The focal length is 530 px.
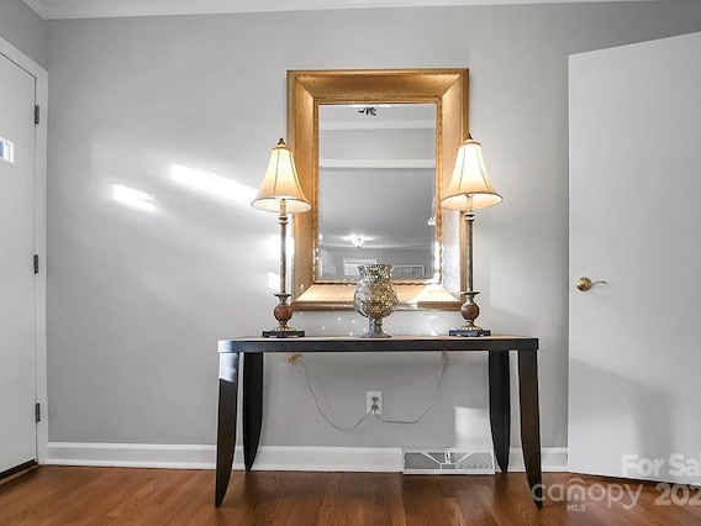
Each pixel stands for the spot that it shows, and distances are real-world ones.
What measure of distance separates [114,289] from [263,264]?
0.74 m

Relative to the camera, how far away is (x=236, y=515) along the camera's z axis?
1.90 m

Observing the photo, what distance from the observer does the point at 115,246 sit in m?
2.61

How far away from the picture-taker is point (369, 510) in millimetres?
1945

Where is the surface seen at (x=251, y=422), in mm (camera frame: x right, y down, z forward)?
(-449, 723, 2417)

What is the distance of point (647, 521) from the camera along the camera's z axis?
1826 mm

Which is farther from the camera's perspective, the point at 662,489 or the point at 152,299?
the point at 152,299

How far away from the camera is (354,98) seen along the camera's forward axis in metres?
2.60

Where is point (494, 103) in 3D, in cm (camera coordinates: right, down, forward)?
(68, -76, 253)

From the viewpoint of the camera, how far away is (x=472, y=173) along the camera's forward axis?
2250 millimetres

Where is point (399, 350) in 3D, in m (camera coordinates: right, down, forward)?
(0.18, 0.33, 2.00)

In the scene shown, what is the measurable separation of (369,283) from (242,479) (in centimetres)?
102

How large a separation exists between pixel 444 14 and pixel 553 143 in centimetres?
81

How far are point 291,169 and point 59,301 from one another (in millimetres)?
1337

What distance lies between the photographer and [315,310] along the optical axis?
99.5 inches

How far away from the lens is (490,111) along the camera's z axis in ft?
8.31

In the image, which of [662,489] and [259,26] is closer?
[662,489]

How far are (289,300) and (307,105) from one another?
3.11 feet

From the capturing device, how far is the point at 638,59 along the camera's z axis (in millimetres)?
2302

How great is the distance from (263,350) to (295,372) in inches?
22.2
